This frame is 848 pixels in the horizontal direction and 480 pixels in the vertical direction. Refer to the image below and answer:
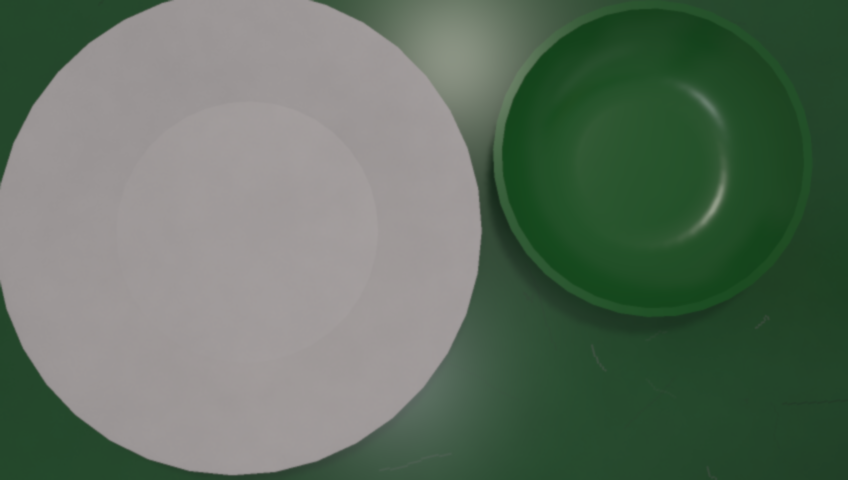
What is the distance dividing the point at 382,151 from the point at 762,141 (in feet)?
0.456

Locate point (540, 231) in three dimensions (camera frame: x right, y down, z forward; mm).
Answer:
(42, -3, 281)

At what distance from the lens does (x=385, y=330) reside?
281mm

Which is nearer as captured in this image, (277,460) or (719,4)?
(277,460)

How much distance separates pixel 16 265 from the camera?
0.277 metres

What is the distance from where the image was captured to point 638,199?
0.953 feet

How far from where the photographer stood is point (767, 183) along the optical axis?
283 millimetres

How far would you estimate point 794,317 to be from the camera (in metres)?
0.292

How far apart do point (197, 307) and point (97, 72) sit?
3.64 inches

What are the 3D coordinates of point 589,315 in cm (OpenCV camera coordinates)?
(6.2, 2.8, 29.2)

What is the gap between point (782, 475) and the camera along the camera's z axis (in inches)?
11.36

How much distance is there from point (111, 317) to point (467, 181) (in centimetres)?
13.8

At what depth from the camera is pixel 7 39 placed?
0.979ft

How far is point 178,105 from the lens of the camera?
11.44 inches

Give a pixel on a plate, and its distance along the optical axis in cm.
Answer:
[238, 233], 29.0 cm

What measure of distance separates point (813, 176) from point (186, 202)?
9.30 inches

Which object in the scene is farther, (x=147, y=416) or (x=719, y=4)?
(x=719, y=4)
